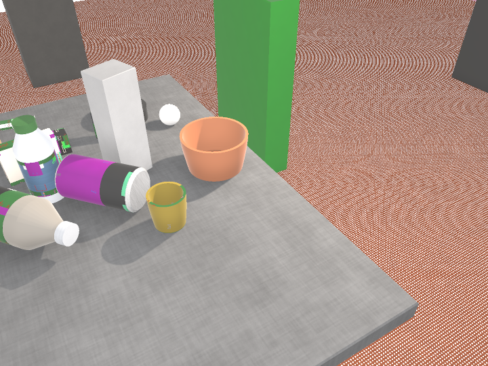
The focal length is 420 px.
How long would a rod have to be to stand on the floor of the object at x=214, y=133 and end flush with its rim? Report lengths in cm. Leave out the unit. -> 5.9
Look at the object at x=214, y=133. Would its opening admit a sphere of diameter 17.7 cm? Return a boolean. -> false
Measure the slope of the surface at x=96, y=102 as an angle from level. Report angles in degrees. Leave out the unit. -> 90
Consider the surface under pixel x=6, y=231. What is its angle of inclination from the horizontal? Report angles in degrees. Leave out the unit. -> 69
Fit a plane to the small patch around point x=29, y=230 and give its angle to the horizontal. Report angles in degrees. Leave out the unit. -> 63
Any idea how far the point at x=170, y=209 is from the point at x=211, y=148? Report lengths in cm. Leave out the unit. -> 21.3
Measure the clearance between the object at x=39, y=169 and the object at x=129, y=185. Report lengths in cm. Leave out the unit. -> 0.6
